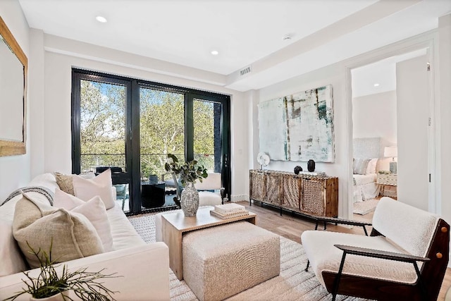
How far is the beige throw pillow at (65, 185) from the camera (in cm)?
255.9
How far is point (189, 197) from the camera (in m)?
2.38
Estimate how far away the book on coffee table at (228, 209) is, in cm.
240.0
